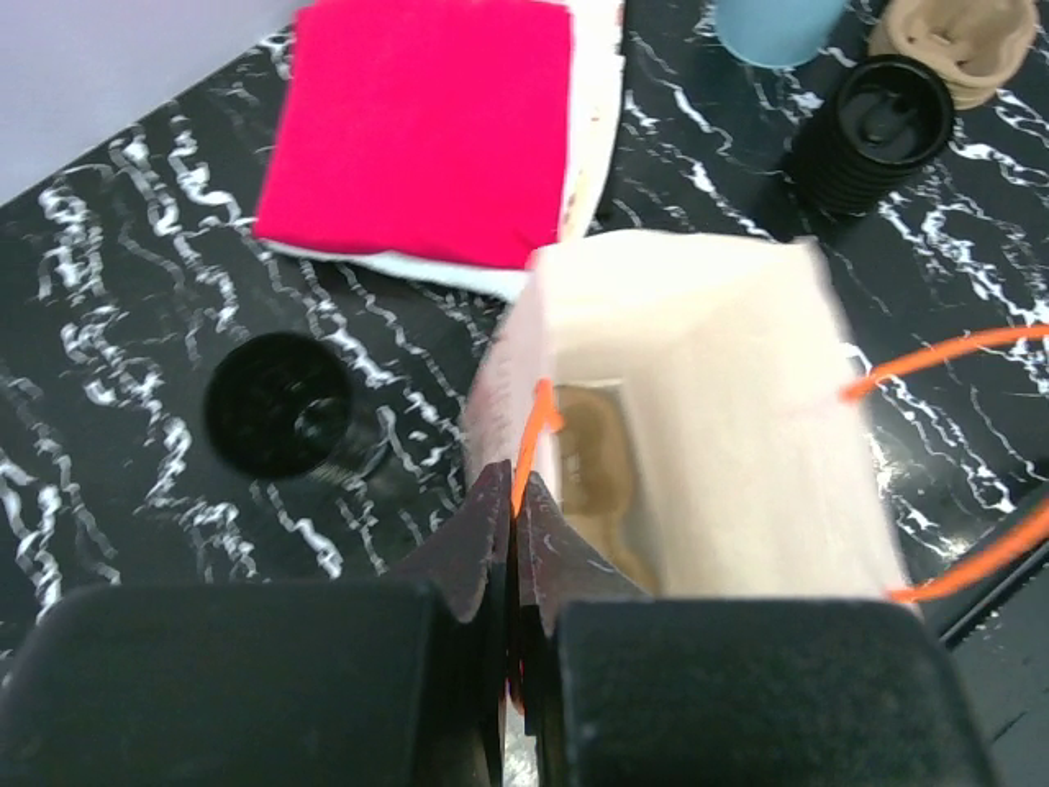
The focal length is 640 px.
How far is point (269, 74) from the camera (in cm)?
56.3
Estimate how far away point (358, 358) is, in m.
0.51
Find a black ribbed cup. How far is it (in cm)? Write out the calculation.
Location: (887, 122)
Opposite edges: (831, 96), (911, 176)
Span in pixels = sqrt((911 - 831)**2 + (176 - 96)**2) = 113 px
True span ~ 8.1 cm
Depth = focal length * true span / span in pixels = 640 * 8.1 / 113 = 45.9 cm
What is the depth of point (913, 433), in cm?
49.9
